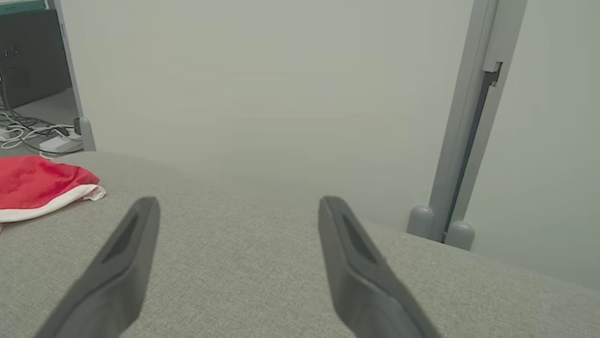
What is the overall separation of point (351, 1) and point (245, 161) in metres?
0.403

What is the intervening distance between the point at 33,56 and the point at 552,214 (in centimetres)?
236.7

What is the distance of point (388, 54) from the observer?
2.232ft

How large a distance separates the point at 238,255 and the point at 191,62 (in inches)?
23.97

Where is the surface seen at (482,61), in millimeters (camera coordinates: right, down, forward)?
(262, -158, 630)

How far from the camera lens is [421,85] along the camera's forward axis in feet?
2.228

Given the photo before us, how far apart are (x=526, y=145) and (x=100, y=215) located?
601 mm

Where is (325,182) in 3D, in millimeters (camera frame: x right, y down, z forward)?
(48, 28, 831)

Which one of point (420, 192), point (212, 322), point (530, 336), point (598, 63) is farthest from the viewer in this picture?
point (420, 192)

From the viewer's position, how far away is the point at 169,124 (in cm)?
96.7

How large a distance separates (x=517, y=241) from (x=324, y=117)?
1.242 ft

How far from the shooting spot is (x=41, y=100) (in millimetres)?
2186

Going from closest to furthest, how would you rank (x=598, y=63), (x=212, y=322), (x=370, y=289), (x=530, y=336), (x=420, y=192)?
(x=370, y=289)
(x=212, y=322)
(x=530, y=336)
(x=598, y=63)
(x=420, y=192)

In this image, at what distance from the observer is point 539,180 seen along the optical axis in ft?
2.115

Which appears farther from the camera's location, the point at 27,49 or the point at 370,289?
the point at 27,49

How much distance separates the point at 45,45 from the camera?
2030 mm

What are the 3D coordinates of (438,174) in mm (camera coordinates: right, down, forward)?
(231, 10, 726)

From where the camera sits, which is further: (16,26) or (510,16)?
(16,26)

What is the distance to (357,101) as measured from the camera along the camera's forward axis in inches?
28.94

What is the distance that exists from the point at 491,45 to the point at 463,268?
0.354 metres

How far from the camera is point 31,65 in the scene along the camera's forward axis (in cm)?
196.2

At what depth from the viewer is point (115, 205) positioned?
1.477ft
